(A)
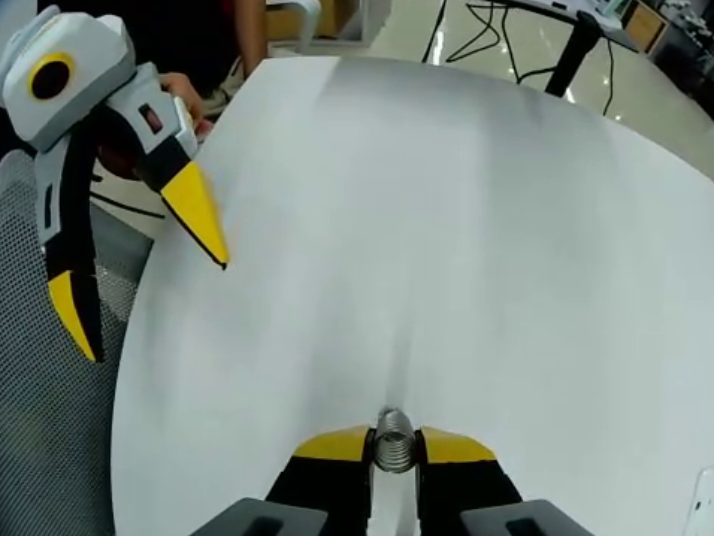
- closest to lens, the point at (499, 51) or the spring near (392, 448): The spring near (392, 448)
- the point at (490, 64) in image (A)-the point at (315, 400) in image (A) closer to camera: The point at (315, 400) in image (A)
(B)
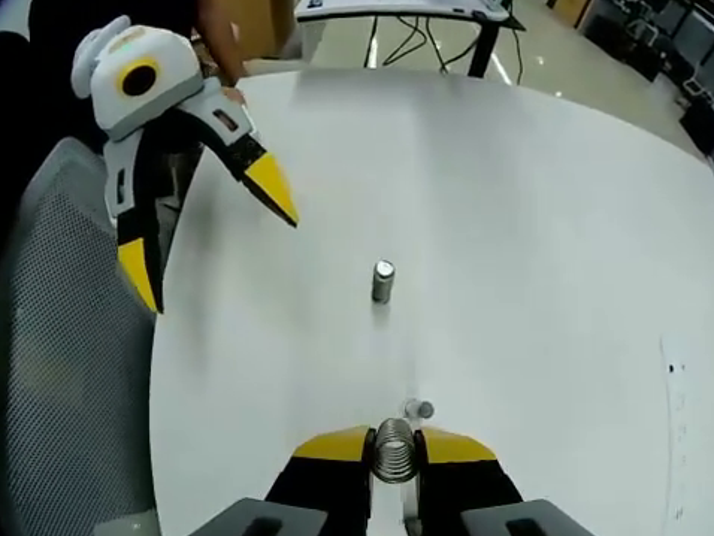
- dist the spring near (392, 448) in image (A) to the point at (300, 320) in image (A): 12.4 centimeters
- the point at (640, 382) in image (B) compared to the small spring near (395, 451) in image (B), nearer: The small spring near (395, 451) in image (B)
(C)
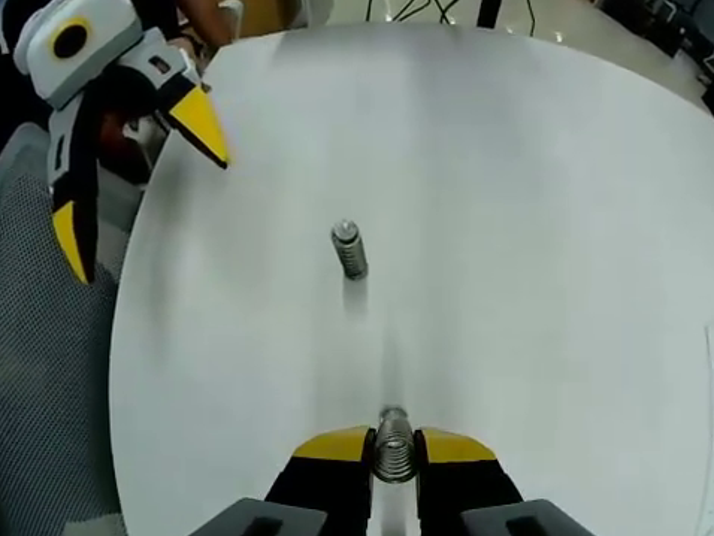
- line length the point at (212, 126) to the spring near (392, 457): 16.6 centimeters
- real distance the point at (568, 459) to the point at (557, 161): 25.4 centimeters
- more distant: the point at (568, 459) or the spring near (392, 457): The point at (568, 459)
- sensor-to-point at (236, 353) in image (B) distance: 25.5 centimeters
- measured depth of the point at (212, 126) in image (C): 13.5 centimeters
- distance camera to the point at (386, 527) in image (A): 15.2 centimeters
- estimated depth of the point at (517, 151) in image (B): 36.0 centimeters
